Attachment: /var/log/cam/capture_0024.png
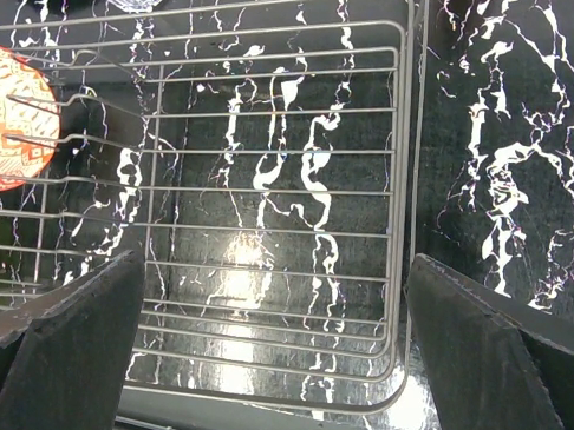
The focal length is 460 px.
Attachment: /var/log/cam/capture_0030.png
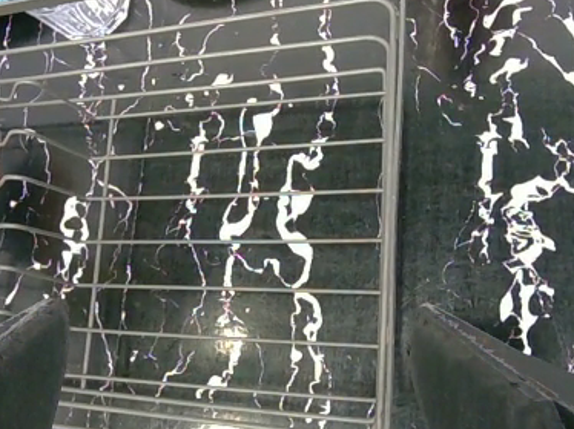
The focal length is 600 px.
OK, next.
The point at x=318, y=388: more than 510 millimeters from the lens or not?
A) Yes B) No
B
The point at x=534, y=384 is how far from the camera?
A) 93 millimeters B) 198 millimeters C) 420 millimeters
A
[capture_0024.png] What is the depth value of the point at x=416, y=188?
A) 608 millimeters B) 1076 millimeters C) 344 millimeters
C
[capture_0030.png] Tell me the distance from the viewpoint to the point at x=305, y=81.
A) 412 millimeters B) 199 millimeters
A
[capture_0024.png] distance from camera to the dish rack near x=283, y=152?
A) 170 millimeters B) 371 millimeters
B
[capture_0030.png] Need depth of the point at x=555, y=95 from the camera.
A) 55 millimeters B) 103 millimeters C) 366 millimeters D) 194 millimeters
C
